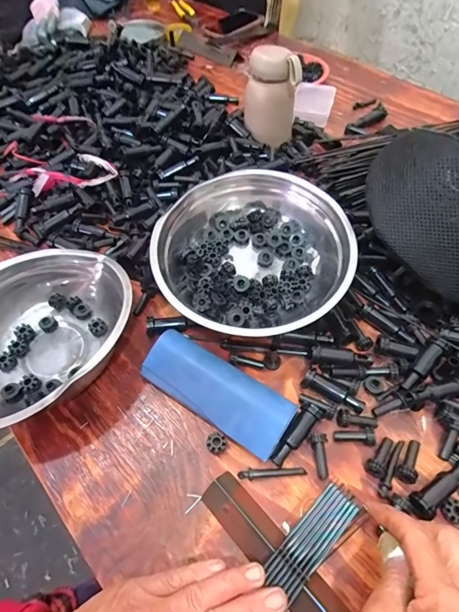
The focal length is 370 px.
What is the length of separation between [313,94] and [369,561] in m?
0.739

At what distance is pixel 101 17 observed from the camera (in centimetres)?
99.7

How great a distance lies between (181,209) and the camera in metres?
0.448

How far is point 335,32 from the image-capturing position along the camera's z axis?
1.696 metres

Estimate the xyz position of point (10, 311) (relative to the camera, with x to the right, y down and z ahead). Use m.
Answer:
(-0.258, 0.007, 0.439)

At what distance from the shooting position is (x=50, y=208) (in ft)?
1.790

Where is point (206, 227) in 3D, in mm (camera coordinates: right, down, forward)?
(-29, -101, 482)

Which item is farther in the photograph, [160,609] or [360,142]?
[360,142]

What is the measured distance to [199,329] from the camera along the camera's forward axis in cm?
44.1

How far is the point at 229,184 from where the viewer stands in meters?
0.454

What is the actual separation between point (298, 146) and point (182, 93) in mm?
250

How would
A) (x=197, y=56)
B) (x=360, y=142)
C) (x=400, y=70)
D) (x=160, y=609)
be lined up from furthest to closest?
1. (x=400, y=70)
2. (x=197, y=56)
3. (x=360, y=142)
4. (x=160, y=609)

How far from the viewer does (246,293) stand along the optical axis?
42.9 centimetres

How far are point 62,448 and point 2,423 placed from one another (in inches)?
2.71

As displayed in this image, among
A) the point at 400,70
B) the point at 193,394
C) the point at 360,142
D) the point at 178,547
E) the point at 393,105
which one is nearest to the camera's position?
the point at 178,547

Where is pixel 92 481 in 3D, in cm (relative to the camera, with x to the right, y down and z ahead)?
(-13.1, 16.8, 35.7)

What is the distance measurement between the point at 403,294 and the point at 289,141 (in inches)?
13.29

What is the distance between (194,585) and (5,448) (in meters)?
1.040

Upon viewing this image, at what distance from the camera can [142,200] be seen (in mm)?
548

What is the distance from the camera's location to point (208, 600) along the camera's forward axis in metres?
0.278

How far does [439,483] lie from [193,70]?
0.863 m

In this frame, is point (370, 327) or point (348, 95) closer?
point (370, 327)

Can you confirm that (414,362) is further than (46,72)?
No
